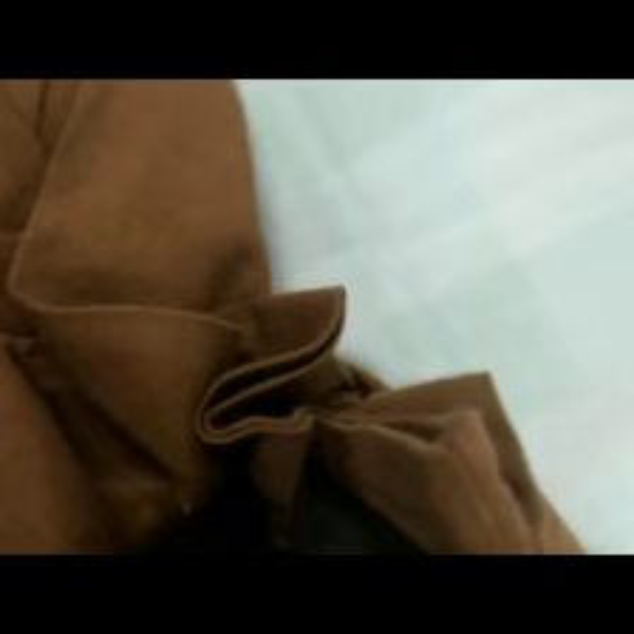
distance from camera to point column 542, row 389? Use cm.
Answer: 17.5 centimetres
23 centimetres: is point column 375, row 230 farther than that from the camera?
Answer: no
From the camera, how far is point column 176, row 247? Use cm.
Answer: 16.8 centimetres
What is the Euclidean distance between point column 176, row 247 and point column 508, row 332? Use cm.
Answer: 9.0 centimetres
What depth does the camera see point column 145, row 284 at? Use cm.
Answer: 16.6 centimetres
So how far away from us is point column 508, row 332 in this picture? Use cm.
Answer: 17.3 centimetres
